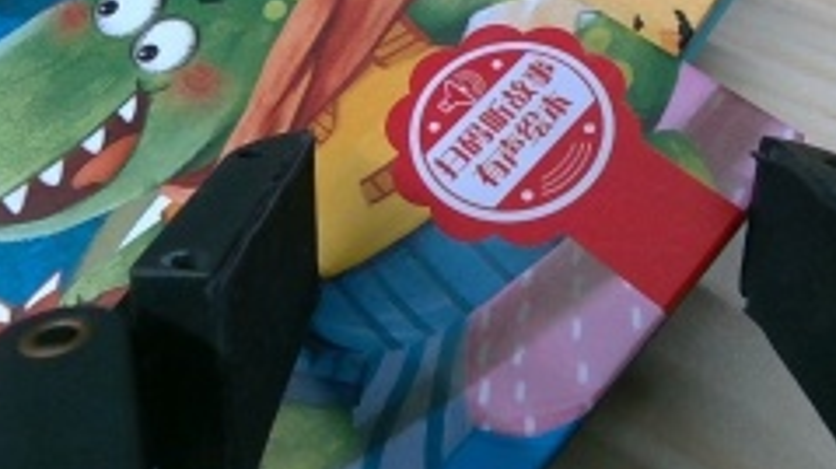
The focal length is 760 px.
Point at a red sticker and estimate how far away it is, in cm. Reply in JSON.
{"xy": [526, 162], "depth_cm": 9.9}
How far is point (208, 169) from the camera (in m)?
0.104
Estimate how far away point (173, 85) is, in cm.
11.6
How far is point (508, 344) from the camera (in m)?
0.087
